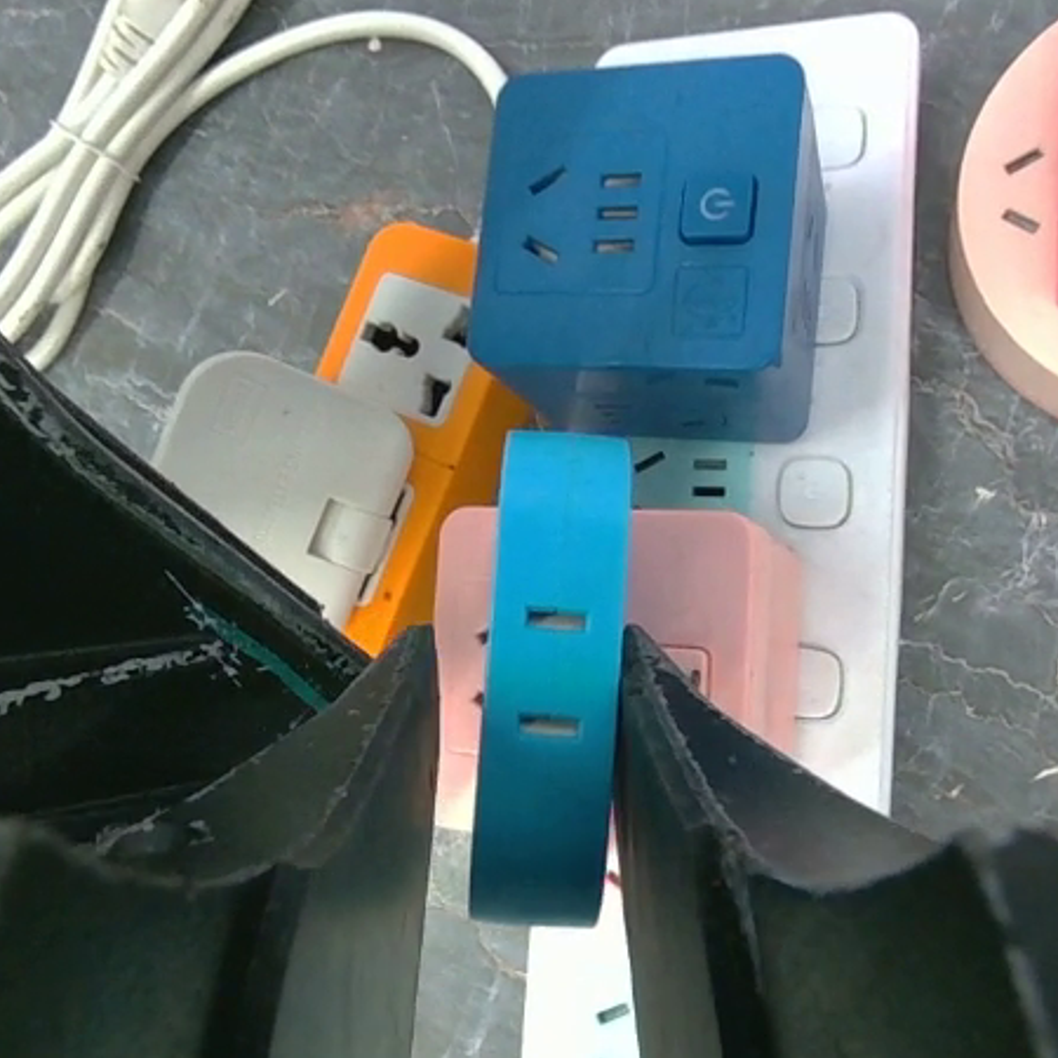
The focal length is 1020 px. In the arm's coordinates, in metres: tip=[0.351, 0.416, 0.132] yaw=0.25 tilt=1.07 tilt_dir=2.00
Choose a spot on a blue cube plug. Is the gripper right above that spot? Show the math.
Blue cube plug: pixel (652, 191)
Going straight down, the gripper lands at: (673, 664)
Gap right in the image ≈ 0.016 m, after correcting for the viewing angle (in raw pixels, the point is left of the landing spot)
Gap up in the image ≈ 0.082 m
Image right, in the arm's axes = (cos(yaw), sin(yaw)) = (cos(0.25), sin(0.25)) = (0.969, 0.247)
Image up, in the arm's axes = (-sin(yaw), cos(yaw)) = (-0.247, 0.969)
Move = gap right × image right + gap up × image up = 0.016 × (0.969, 0.247) + 0.082 × (-0.247, 0.969) = (-0.005, 0.083) m
Target = tip + move = (0.351, 0.416) + (-0.005, 0.083) = (0.346, 0.499) m
Distance to move = √((-0.005)² + 0.083²) = 0.083 m
Lined up (within 0.02 m)? 0.083 ≥ 0.02, so no
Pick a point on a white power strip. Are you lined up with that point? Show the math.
White power strip: pixel (826, 490)
Going straight down, the gripper lands at: (673, 664)
Gap right in the image ≈ 0.041 m
Gap up in the image ≈ 0.037 m
Image right, in the arm's axes = (cos(yaw), sin(yaw)) = (cos(0.25), sin(0.25)) = (0.969, 0.247)
Image up, in the arm's axes = (-sin(yaw), cos(yaw)) = (-0.247, 0.969)
Move = gap right × image right + gap up × image up = 0.041 × (0.969, 0.247) + 0.037 × (-0.247, 0.969) = (0.031, 0.046) m
Target = tip + move = (0.351, 0.416) + (0.031, 0.046) = (0.382, 0.462) m
Distance to move = √(0.031² + 0.046²) = 0.055 m
Lined up (within 0.02 m)? 0.055 ≥ 0.02, so no
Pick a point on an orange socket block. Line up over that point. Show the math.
Orange socket block: pixel (396, 356)
Going straight down, the gripper lands at: (673, 664)
Gap right in the image ≈ -0.064 m
Gap up in the image ≈ 0.079 m
Image right, in the arm's axes = (cos(yaw), sin(yaw)) = (cos(0.25), sin(0.25)) = (0.969, 0.247)
Image up, in the arm's axes = (-sin(yaw), cos(yaw)) = (-0.247, 0.969)
Move = gap right × image right + gap up × image up = -0.064 × (0.969, 0.247) + 0.079 × (-0.247, 0.969) = (-0.082, 0.061) m
Target = tip + move = (0.351, 0.416) + (-0.082, 0.061) = (0.269, 0.477) m
Distance to move = √((-0.082)² + 0.061²) = 0.102 m
Already lined up (within 0.02 m)? 0.102 ≥ 0.02, so no
